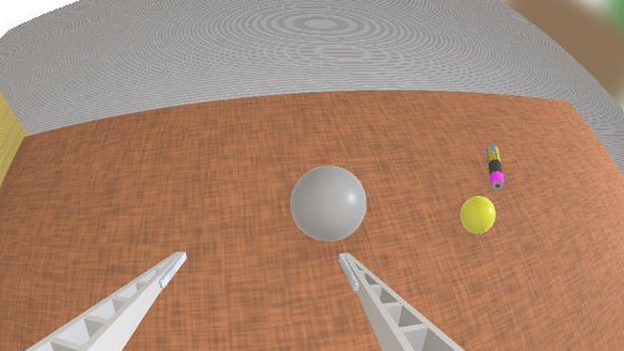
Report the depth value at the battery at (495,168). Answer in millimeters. About 335 millimetres
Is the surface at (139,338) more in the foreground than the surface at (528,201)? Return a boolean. True
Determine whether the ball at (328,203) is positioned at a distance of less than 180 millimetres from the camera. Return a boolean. False
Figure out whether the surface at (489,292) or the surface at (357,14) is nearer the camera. The surface at (489,292)
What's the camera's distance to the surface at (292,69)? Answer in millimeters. About 1684 millimetres
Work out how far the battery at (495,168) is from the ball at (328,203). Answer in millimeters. About 252 millimetres
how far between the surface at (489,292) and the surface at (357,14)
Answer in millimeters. About 2667 millimetres
